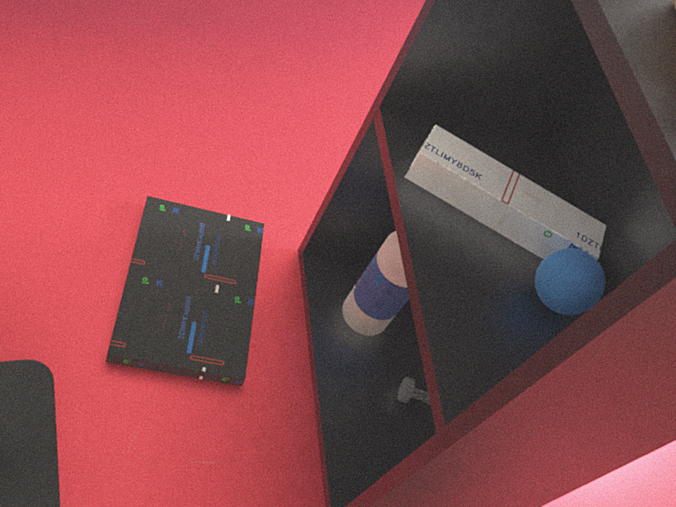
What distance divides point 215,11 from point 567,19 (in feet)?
2.156

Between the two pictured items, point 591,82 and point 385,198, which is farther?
point 385,198

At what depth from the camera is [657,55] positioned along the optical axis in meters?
0.389

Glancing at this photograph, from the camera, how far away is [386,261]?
30.03 inches

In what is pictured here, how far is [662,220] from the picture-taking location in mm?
606

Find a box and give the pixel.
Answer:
(189, 293)

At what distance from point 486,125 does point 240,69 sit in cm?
47.2

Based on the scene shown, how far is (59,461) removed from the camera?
0.686 metres

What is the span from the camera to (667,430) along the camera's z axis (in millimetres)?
546

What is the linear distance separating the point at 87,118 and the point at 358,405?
0.505 meters

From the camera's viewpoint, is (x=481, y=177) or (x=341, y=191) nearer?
(x=481, y=177)

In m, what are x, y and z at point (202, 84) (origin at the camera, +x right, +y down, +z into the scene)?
(-0.195, -0.244, 1.029)

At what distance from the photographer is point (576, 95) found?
71.7cm

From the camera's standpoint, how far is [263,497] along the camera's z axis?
2.400 feet

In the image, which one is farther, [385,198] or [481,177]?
[385,198]

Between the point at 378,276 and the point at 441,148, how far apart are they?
19.3cm

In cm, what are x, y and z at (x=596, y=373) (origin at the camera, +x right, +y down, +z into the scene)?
(15.4, 7.1, 42.4)

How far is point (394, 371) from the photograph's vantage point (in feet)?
2.784
